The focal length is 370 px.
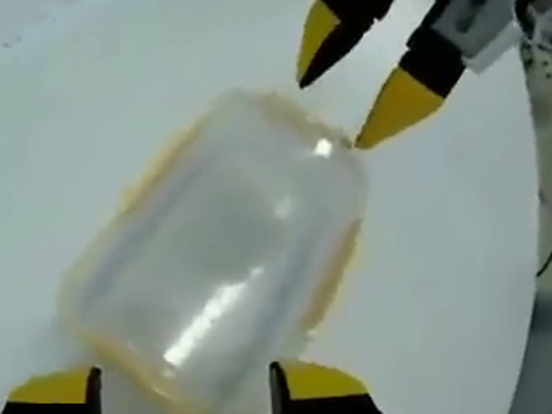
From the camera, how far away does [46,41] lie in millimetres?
287

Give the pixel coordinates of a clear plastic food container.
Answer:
(223, 246)

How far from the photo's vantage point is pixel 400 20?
51.2 cm

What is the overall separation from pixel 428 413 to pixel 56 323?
0.28 m

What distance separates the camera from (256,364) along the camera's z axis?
226mm

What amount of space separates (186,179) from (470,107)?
40.7cm

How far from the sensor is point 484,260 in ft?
1.10

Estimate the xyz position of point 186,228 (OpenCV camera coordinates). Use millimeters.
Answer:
(-61, 15, 252)

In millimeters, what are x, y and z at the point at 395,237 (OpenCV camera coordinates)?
(103, 26, 308)

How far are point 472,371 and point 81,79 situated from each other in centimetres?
43.2

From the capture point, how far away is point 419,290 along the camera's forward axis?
0.29 meters

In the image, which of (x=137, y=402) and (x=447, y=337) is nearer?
(x=137, y=402)

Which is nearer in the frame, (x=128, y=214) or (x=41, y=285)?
(x=41, y=285)

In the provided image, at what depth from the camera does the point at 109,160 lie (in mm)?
255

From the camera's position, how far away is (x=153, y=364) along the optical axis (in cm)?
20.5

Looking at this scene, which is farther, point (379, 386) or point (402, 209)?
point (402, 209)

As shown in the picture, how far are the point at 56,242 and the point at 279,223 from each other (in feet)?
0.52

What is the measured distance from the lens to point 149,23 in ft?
1.10
